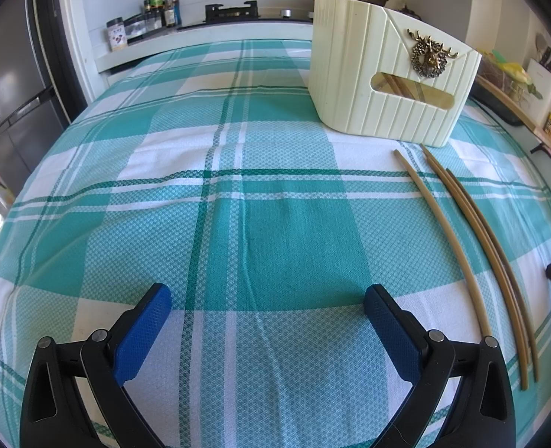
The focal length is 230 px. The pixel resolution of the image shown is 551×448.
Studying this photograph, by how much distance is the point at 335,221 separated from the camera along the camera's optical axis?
135 millimetres

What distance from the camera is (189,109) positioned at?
216 millimetres

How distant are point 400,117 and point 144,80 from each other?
412mm

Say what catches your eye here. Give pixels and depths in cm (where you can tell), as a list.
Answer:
- cream ribbed utensil holder [384, 69]: 13.5 cm
- green checked tablecloth [232, 199]: 14.2 cm
- fridge [5, 87]

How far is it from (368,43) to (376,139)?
92 mm

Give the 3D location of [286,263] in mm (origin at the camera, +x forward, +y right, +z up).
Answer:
(119, 6, -20)

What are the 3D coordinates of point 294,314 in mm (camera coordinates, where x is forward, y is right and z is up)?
(103, 9, -43)

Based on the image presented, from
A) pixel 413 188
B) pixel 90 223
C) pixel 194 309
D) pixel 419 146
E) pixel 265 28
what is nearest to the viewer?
pixel 194 309

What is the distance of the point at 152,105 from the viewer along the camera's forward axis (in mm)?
231

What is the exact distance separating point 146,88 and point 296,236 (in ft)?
1.113

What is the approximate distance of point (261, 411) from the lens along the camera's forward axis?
75 mm

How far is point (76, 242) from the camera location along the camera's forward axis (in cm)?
11.7

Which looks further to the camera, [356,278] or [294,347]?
[356,278]

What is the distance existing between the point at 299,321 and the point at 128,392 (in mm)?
95

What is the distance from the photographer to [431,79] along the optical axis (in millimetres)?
133

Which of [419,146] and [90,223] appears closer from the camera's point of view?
[90,223]

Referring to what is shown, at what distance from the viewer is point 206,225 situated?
0.427 feet

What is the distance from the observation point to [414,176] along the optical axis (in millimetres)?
157
